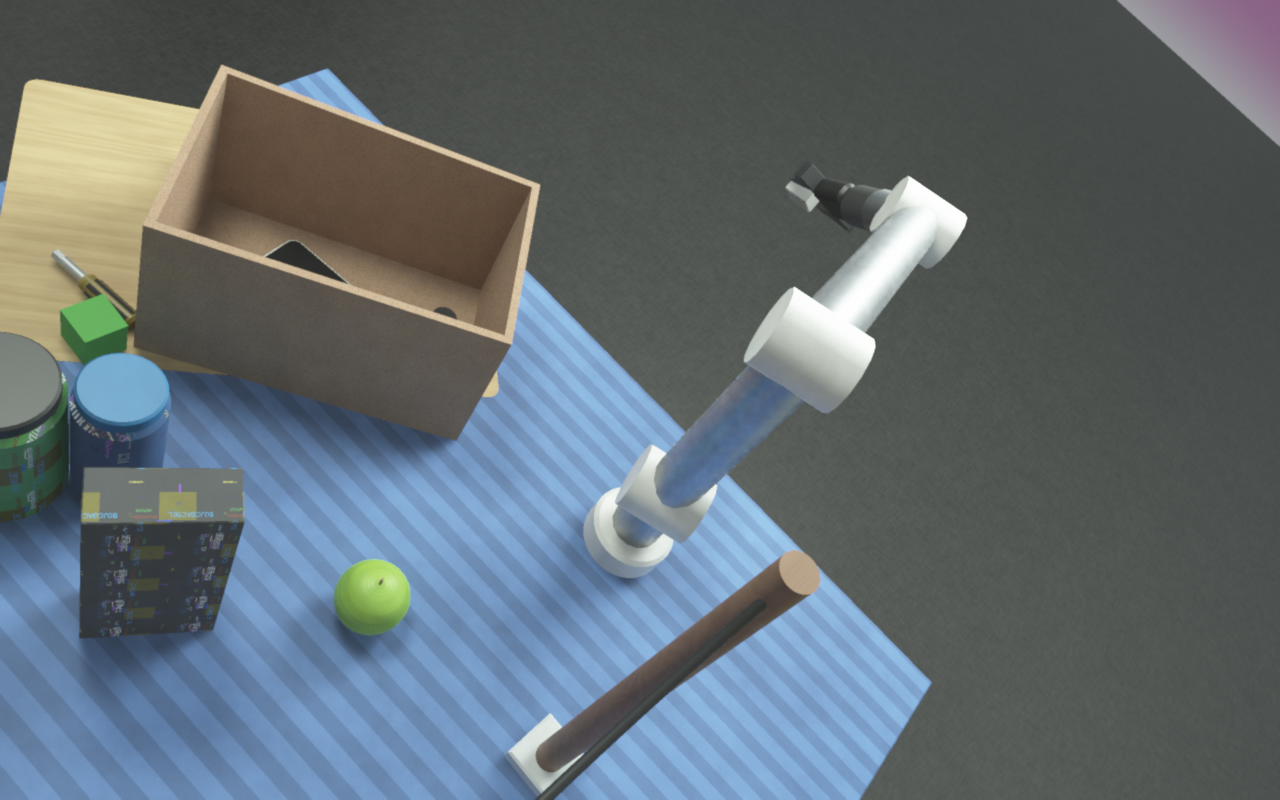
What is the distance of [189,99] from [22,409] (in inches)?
62.48

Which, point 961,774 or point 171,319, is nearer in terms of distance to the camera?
point 171,319

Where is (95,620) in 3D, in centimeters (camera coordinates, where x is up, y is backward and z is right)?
(-16.2, -76.0, -40.0)

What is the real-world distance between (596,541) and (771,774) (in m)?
0.272

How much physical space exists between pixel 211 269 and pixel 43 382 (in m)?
0.158

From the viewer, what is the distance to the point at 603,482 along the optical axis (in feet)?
3.484

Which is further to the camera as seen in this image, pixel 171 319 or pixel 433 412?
pixel 433 412

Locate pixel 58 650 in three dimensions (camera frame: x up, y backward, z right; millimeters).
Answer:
(-187, -774, -435)

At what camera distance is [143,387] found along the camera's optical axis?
75.7cm

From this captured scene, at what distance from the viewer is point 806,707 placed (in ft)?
3.354

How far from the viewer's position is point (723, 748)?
96.1 cm

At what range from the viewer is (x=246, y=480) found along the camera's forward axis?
0.904 meters

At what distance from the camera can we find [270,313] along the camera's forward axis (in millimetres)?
873

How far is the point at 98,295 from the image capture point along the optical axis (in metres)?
0.918

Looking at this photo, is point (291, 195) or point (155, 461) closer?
point (155, 461)

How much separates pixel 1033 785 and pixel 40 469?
1.942m

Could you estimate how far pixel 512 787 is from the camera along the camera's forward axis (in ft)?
2.827
